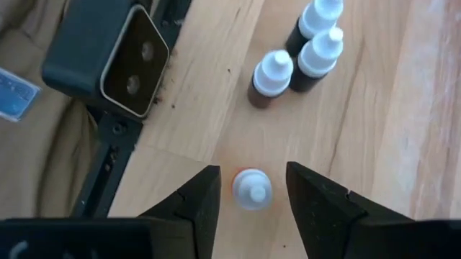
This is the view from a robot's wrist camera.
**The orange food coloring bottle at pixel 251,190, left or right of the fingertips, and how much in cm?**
left 0.2

